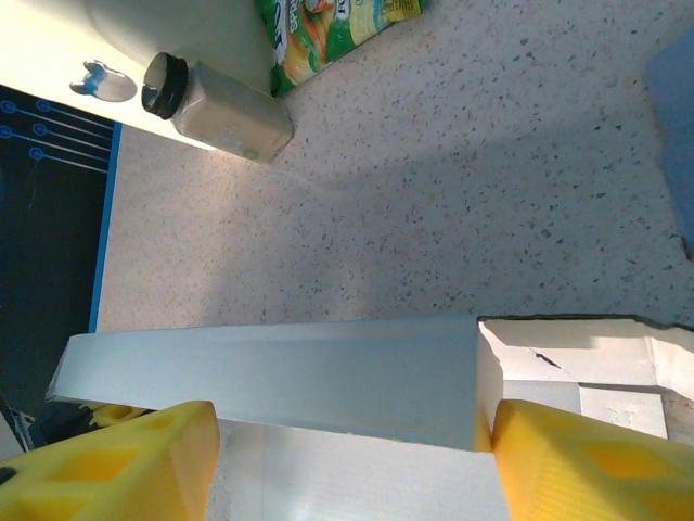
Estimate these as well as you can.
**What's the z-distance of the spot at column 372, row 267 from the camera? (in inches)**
10.9 in

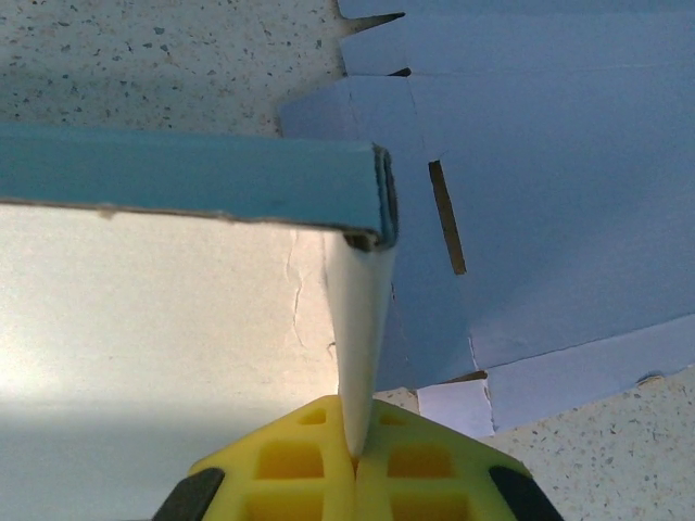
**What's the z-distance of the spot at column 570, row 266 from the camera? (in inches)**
7.5 in

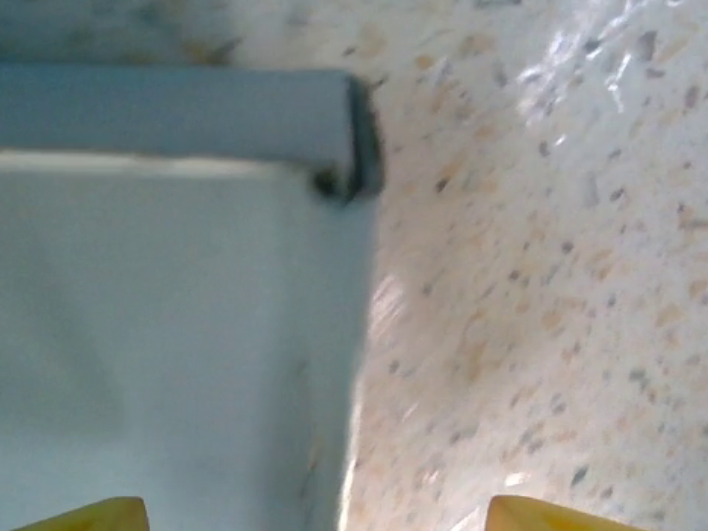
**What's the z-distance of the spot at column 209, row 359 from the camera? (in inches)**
3.8 in

